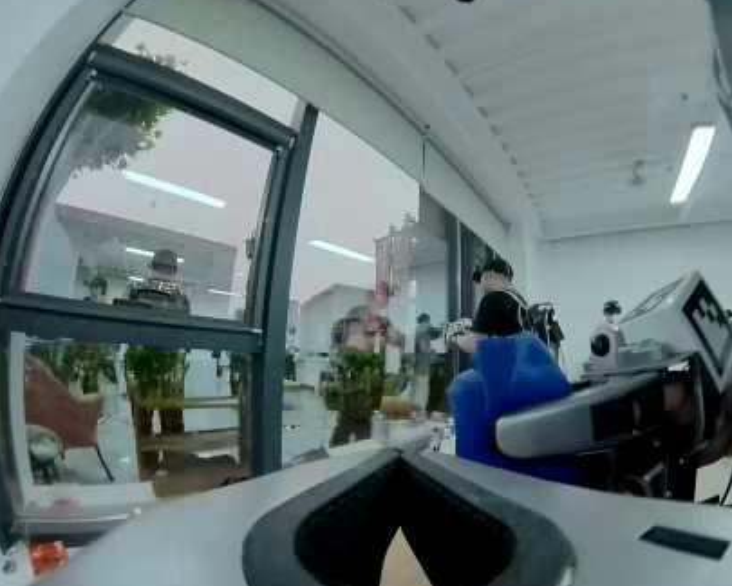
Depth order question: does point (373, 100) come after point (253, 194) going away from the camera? Yep.
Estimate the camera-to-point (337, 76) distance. About 46.4in.
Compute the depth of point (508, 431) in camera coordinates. About 4.0in.
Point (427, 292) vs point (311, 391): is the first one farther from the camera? Yep.
